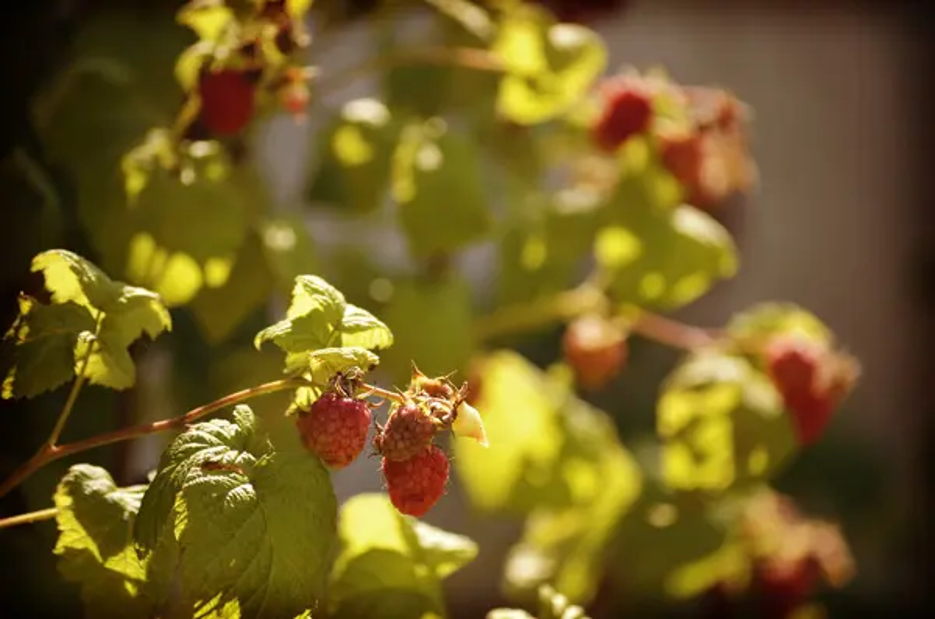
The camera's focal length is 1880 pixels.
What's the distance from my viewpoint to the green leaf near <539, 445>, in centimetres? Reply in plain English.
Its depth is about 54.4 cm.
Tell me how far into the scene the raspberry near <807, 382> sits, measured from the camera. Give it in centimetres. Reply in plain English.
It's about 51.4 cm away.
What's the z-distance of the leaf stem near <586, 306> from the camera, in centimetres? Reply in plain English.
54.1 cm, roughly.
